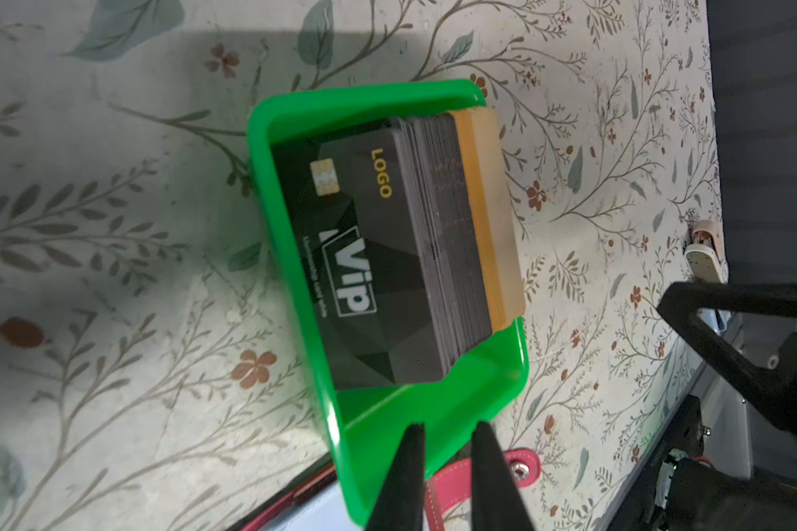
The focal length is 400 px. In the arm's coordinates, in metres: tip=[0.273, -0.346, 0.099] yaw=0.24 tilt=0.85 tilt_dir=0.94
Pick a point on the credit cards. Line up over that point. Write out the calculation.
Credit cards: at (369, 256)
Where the gripper would land: (301, 365)
Gap right in the image ≈ 0.010 m
Gap up in the image ≈ 0.040 m
Image right, in the arm's axes = (cos(yaw), sin(yaw)) = (cos(0.24), sin(0.24)) = (0.971, 0.238)
Image up, in the arm's axes = (-sin(yaw), cos(yaw)) = (-0.238, 0.971)
Move = gap right × image right + gap up × image up = 0.010 × (0.971, 0.238) + 0.040 × (-0.238, 0.971) = (0.000, 0.041) m
Goal = tip + move = (0.273, -0.346) + (0.000, 0.041) = (0.273, -0.305) m
Length of the move = √(0.000² + 0.041²) = 0.041 m
Lined up before the move (within 0.02 m)? 0.041 ≥ 0.02, so no
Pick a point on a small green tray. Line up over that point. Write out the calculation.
Small green tray: at (418, 411)
Where the gripper would land: (301, 365)
Gap right in the image ≈ 0.044 m
Gap up in the image ≈ -0.023 m
Image right, in the arm's axes = (cos(yaw), sin(yaw)) = (cos(0.24), sin(0.24)) = (0.971, 0.238)
Image up, in the arm's axes = (-sin(yaw), cos(yaw)) = (-0.238, 0.971)
Move = gap right × image right + gap up × image up = 0.044 × (0.971, 0.238) + (-0.023) × (-0.238, 0.971) = (0.048, -0.012) m
Goal = tip + move = (0.273, -0.346) + (0.048, -0.012) = (0.321, -0.358) m
Length of the move = √(0.048² + (-0.012)²) = 0.049 m
Lined up before the move (within 0.02 m)? 0.049 ≥ 0.02, so no
